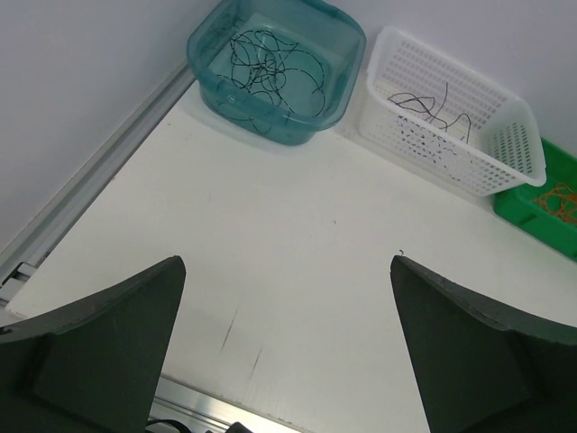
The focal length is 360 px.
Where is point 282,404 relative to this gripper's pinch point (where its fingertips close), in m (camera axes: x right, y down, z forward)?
(-0.007, 0.178, 0.227)

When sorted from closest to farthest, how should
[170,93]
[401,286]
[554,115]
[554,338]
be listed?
[554,338]
[401,286]
[170,93]
[554,115]

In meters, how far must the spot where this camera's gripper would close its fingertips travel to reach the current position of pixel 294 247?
0.331

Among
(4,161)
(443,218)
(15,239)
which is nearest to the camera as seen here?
(4,161)

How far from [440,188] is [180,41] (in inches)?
20.59

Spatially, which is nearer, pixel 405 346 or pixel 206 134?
pixel 405 346

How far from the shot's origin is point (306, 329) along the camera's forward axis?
42.7 cm

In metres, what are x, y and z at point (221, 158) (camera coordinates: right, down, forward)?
(-0.101, -0.093, 0.516)

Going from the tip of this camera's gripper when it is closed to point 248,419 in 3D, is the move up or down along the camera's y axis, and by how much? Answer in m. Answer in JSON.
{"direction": "down", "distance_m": 0.184}

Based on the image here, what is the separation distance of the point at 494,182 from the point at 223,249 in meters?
0.477

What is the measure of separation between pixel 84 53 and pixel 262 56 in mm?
360

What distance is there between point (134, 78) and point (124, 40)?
6.5 centimetres

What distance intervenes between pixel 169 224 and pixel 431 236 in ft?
1.332

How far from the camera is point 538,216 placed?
0.623 meters

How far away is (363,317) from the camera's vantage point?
46.1 cm

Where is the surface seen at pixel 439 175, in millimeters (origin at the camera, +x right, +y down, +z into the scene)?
(270, -85, 640)

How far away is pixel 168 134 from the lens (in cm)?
50.6

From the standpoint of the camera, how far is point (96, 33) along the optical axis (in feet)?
1.259

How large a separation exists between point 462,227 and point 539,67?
36.2 centimetres

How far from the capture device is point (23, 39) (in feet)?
0.985

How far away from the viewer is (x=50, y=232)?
398 mm

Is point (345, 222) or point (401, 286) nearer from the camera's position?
point (401, 286)

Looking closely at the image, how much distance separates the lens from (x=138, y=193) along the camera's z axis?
44.5 cm

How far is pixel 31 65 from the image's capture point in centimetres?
31.9

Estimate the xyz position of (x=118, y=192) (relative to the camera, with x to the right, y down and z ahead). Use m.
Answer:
(-0.214, -0.037, 0.437)

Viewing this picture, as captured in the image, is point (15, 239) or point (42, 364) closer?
point (42, 364)

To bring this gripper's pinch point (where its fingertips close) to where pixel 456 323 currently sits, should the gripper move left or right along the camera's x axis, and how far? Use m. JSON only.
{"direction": "right", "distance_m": 0.045}
